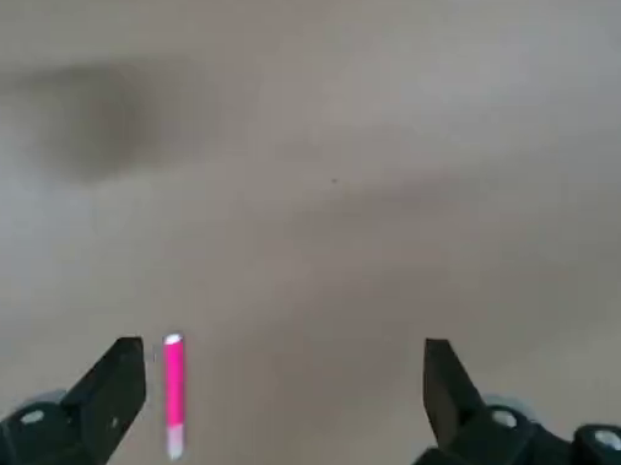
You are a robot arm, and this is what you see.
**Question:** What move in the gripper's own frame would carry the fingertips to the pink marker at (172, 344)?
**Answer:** left by 5.7 in, down by 6.0 in and forward by 12.9 in

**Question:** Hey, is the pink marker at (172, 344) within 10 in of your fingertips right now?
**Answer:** no

